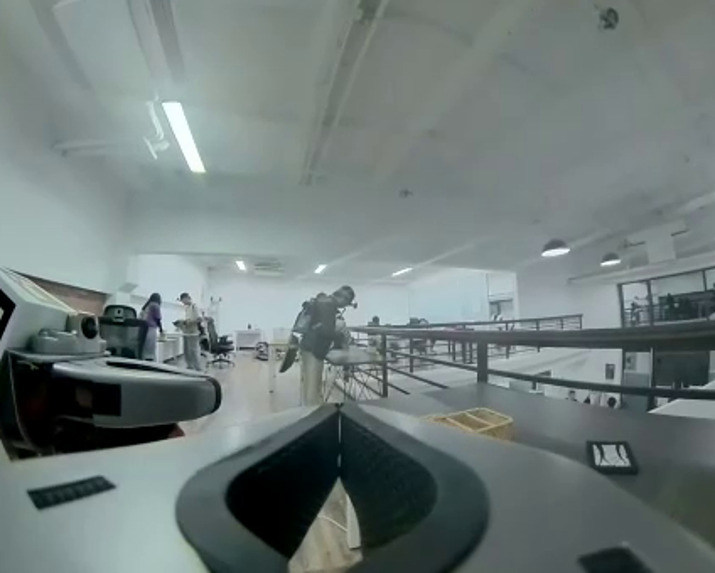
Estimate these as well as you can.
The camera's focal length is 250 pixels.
**Question:** The spot at pixel (154, 209) to the basket at (476, 417), how far in m? Digits only.
**Answer:** 4.79

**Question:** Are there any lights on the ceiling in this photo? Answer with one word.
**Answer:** Yes

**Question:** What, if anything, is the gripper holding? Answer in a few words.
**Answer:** Nothing

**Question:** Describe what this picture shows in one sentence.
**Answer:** A wide-angle view of a bright white indoor workspace with dark railings, where a few people stand in the background beyond a black gripper and a dark surface holding a small tan basket.

**Question:** what depth is the spot at pixel (356, 123) at
In m, please. Digits only.
**Answer:** 2.93

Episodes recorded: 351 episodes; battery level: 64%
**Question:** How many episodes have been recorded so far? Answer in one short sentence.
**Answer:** 351 episodes have been recorded.

